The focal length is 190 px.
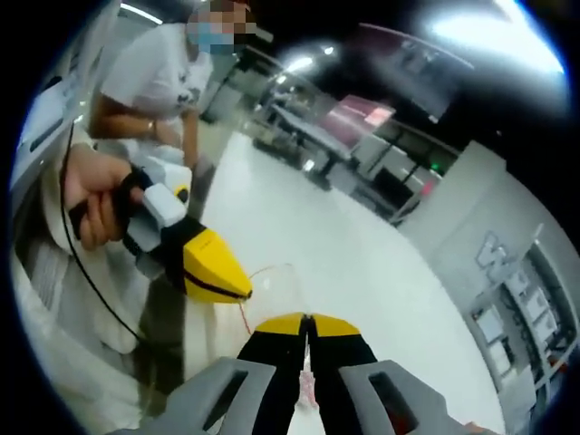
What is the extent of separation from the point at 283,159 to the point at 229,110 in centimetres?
332.9

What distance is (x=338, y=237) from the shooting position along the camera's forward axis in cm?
38.4

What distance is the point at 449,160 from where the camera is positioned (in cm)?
247.8

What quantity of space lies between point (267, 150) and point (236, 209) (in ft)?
1.215

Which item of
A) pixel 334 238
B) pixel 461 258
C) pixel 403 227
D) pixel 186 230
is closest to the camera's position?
pixel 186 230

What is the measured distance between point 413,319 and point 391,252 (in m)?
0.284

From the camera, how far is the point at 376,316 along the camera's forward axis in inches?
9.94

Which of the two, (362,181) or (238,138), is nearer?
(238,138)

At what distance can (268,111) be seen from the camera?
3702 mm

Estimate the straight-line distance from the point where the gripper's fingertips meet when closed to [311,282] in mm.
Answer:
102

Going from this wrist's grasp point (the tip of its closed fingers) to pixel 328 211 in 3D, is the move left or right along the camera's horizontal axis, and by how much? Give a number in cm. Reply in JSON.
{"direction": "right", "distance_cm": 5.6}

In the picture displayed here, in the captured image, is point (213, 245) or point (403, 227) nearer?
point (213, 245)

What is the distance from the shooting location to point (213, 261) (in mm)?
102

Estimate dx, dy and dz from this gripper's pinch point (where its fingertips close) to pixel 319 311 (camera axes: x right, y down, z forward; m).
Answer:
(0.009, 0.041, 0.070)

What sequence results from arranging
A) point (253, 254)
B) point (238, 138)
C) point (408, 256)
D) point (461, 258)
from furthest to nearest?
1. point (461, 258)
2. point (408, 256)
3. point (238, 138)
4. point (253, 254)

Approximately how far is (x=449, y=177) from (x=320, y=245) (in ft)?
10.032

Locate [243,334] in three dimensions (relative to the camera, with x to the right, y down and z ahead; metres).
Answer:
(-0.045, 0.086, 0.127)

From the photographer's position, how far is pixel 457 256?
1.866m

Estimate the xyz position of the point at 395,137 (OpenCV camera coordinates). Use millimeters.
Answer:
(2137, -1979, 3647)

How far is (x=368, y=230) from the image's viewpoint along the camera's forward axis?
582mm

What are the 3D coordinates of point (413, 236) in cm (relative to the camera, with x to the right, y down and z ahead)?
(168.1, 17.0, 251.8)

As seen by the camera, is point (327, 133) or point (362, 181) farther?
point (362, 181)

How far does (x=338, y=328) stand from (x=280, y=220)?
22.0 cm

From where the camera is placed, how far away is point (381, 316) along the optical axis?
0.260 metres

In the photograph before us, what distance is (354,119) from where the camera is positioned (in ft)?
2.116

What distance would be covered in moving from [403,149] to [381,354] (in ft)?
13.748

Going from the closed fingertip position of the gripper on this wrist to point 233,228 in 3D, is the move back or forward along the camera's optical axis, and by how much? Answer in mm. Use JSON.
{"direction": "forward", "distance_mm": 85}
